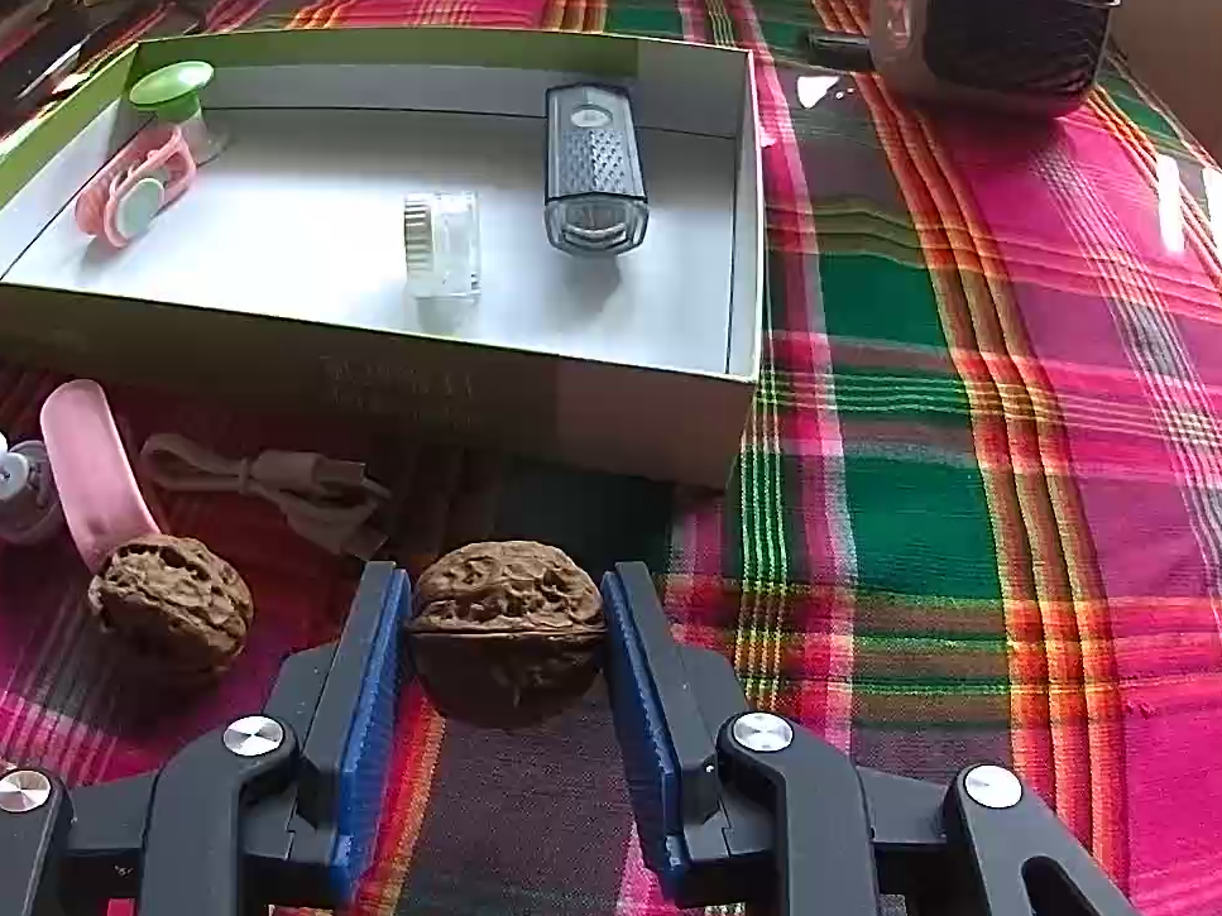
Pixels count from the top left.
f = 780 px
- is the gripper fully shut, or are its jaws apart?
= partly open, around a walnut
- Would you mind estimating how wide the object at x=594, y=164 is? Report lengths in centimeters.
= 2.6
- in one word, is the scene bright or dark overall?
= bright
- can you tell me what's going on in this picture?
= a gripper with blue pads is holding a walnut over a colorful striped cloth, near an open box with a few small items in it and some other things lying around.
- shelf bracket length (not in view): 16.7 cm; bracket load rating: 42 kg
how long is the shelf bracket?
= 16.7 cm
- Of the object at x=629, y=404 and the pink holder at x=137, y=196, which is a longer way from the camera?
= pink holder
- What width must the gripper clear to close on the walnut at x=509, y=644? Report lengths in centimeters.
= 2.8
